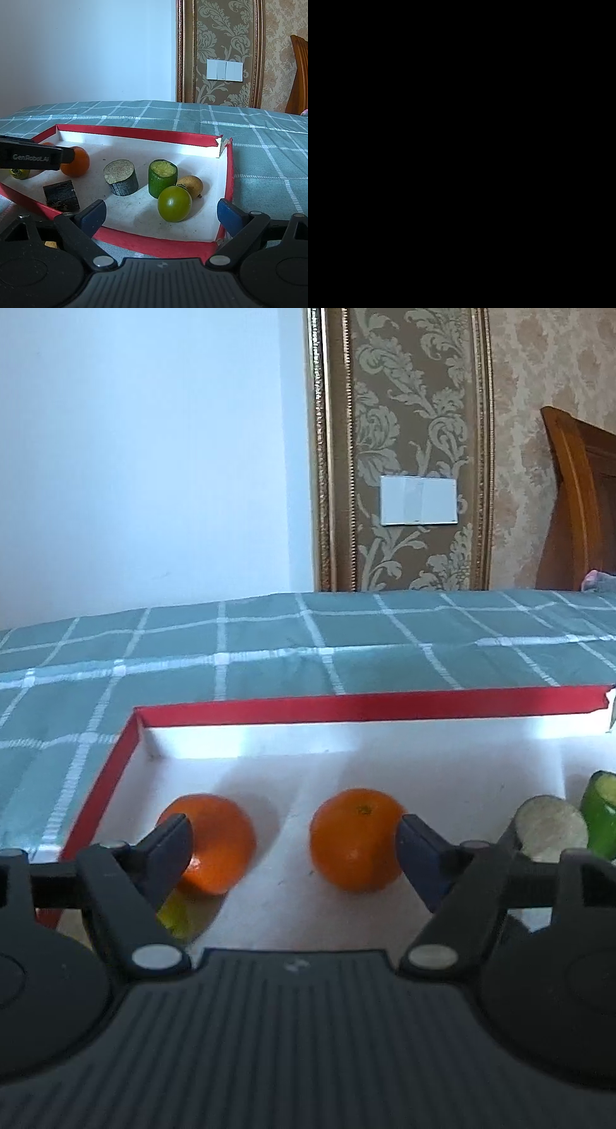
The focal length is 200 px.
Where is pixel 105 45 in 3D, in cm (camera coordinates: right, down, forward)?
(-22.4, -49.0, 78.2)

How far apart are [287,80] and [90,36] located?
104.2 cm

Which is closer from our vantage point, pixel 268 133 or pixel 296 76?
pixel 268 133

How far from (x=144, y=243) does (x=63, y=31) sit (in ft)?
3.161

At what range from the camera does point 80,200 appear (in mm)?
223

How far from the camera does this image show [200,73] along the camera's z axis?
776 millimetres

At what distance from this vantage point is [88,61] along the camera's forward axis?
811 millimetres

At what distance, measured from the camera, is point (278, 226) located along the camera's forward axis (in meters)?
0.075

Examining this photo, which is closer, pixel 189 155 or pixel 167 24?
pixel 189 155

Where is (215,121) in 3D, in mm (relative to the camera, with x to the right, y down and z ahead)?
(148, -80, 459)

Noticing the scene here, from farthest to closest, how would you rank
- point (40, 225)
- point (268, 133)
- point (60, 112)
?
point (60, 112), point (268, 133), point (40, 225)

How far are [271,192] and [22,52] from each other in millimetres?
1124

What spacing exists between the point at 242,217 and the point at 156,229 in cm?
11.1

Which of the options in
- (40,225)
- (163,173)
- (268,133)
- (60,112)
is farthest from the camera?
(60,112)

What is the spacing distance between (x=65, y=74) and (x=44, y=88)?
0.136 meters

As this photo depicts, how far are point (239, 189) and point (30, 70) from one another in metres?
1.036

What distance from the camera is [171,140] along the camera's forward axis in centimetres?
30.9

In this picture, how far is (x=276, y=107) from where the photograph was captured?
929mm

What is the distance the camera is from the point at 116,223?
0.192 metres

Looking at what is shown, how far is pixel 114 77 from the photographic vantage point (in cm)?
85.2

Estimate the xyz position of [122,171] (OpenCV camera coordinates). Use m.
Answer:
(-0.035, 0.020, 0.220)

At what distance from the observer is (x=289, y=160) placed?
11.38 inches

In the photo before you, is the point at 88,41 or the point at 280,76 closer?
the point at 88,41
